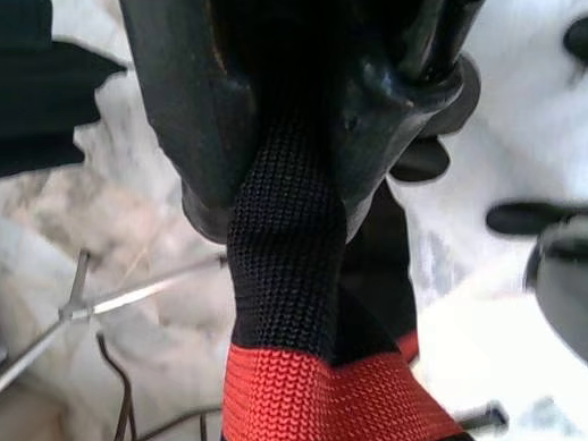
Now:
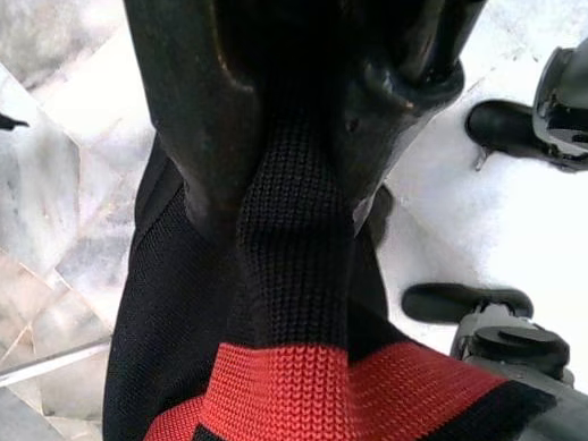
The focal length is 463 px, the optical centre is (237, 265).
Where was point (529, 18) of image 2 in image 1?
hidden
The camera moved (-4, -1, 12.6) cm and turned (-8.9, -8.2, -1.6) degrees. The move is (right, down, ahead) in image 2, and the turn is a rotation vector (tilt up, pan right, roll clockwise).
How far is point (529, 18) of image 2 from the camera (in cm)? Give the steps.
In image 1: hidden, so can't triangulate
Depth by eye ≈ 62.8 cm
